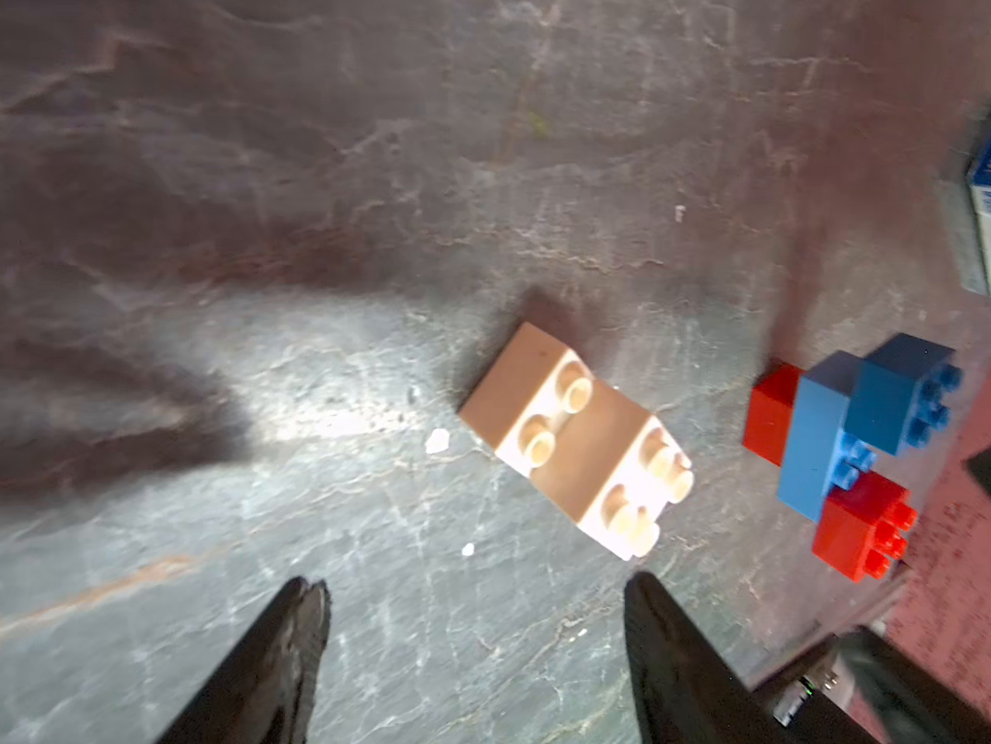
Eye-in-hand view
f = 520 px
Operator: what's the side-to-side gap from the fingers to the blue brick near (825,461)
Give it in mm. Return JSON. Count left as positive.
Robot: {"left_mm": -148}
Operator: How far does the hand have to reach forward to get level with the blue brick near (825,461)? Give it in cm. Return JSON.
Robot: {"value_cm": 10.6}
